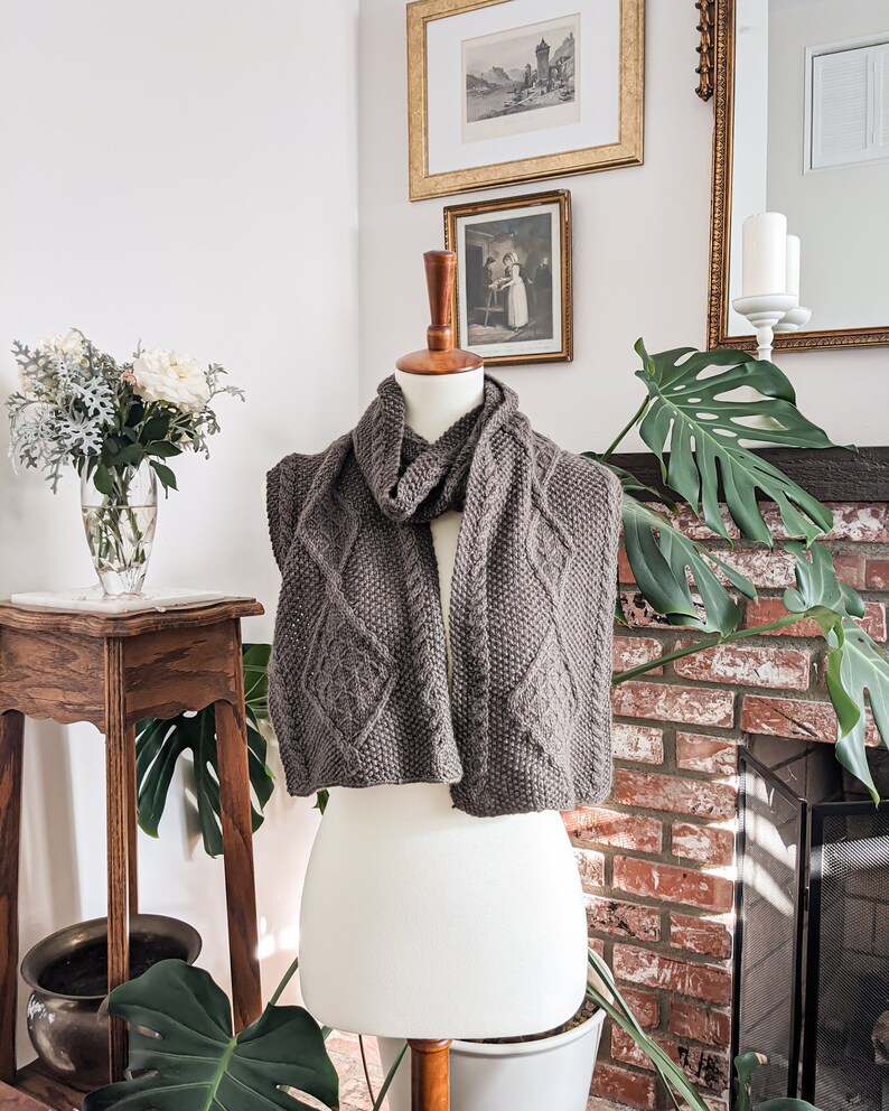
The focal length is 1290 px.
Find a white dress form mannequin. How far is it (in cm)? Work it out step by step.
Pixel: (440, 879)
Endpoints: (440, 252), (440, 1036)
Apparent size = 1036 - 252 = 784 px
Actual size ≈ 90.5 cm
Distance from the camera = focal length * actual size / apparent size = 1290 * 90.5 / 784 = 148.9 cm
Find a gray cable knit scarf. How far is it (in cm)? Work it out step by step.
Pixel: (399, 627)
Endpoints: (392, 379), (479, 815)
Apparent size = sqrt((479 - 392)^2 + (815 - 379)^2) = 445 px
Actual size ≈ 52.7 cm
Distance from the camera = focal length * actual size / apparent size = 1290 * 52.7 / 445 = 152.8 cm
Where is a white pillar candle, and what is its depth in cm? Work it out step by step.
Pixel: (765, 254)
Endpoints: (760, 296), (767, 212)
Apparent size = sqrt((767 - 760)^2 + (296 - 212)^2) = 84 px
Actual size ≈ 13.2 cm
Distance from the camera = focal length * actual size / apparent size = 1290 * 13.2 / 84 = 202.7 cm
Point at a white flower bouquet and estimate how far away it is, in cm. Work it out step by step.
Pixel: (112, 437)
Endpoints: (81, 332), (139, 589)
Apparent size = sqrt((139 - 81)^2 + (589 - 332)^2) = 263 px
Actual size ≈ 35.4 cm
Distance from the camera = focal length * actual size / apparent size = 1290 * 35.4 / 263 = 173.6 cm
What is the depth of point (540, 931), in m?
1.502
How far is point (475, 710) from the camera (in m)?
1.495
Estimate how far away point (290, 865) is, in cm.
249.3
